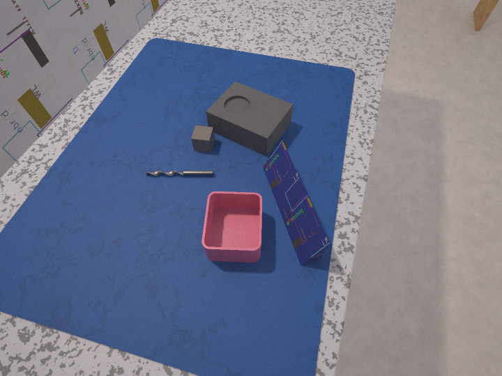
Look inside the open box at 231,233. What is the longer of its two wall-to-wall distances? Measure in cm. 7.3 cm.
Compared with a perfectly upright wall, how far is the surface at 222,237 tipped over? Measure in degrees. 90°.
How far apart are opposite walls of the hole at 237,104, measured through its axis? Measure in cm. 4.1 cm.
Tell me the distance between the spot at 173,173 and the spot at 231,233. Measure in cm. 13.0 cm.
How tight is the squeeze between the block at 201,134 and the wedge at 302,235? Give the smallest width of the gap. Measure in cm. 8.5 cm.
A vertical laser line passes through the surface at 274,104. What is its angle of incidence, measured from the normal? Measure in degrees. 0°.
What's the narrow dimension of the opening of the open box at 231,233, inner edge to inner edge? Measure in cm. 6.4 cm.
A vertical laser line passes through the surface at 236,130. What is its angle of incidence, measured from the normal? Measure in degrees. 90°.
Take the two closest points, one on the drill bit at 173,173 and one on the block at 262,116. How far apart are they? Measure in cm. 6.7 cm.
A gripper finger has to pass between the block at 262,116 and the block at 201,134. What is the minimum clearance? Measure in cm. 1.1 cm.
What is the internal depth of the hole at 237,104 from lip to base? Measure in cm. 0.5 cm.
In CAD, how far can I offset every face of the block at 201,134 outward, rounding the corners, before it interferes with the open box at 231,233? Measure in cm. 9.9 cm.
